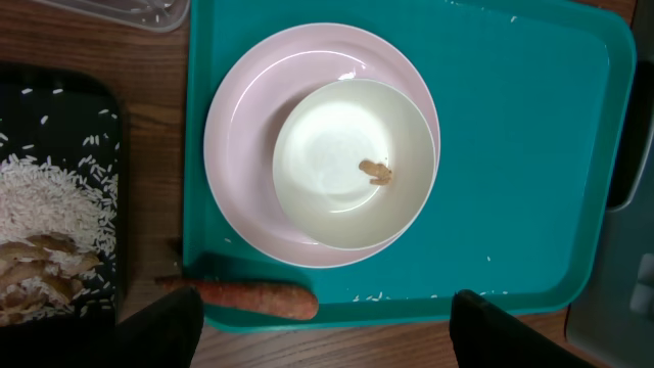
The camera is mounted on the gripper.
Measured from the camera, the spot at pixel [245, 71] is 23.3 cm away.
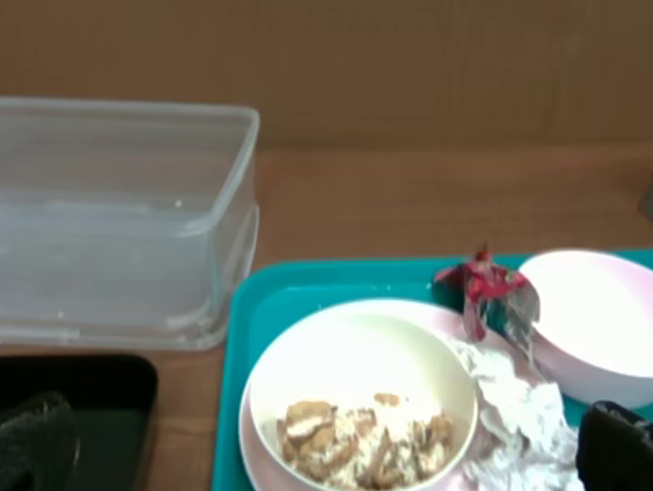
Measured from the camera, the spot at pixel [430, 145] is 65.5 cm away.
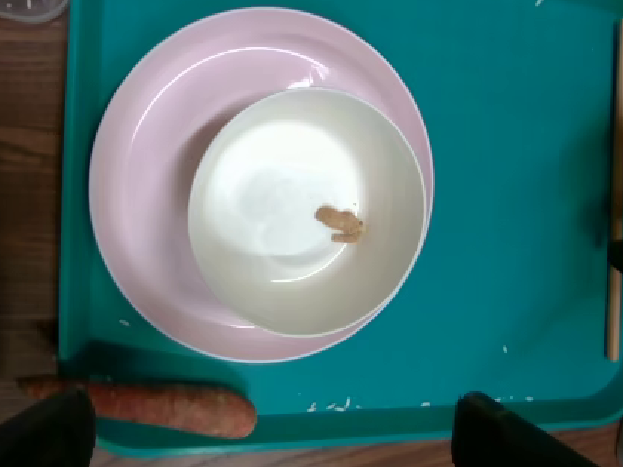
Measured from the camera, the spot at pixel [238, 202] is 26.6 cm away.
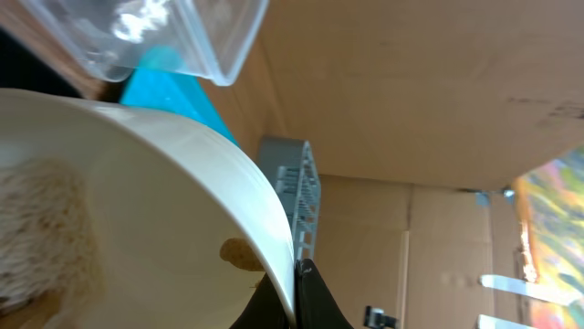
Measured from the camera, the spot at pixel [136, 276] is 12.1 cm away.
